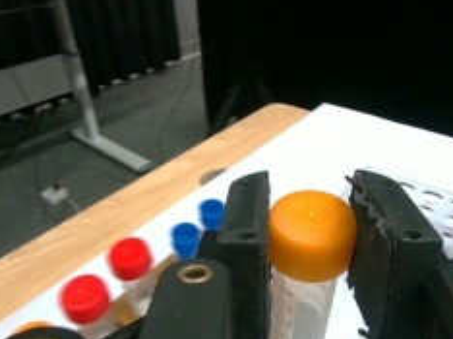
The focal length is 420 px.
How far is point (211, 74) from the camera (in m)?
1.563
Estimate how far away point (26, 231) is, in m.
1.347
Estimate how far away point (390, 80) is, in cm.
120.1
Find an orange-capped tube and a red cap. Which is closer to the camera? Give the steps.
Orange-capped tube: at (302, 237), depth ≈ 8.7 cm
Red cap: at (130, 254), depth ≈ 20.7 cm
Depths: 8.7 < 20.7
Closer to the camera: orange-capped tube
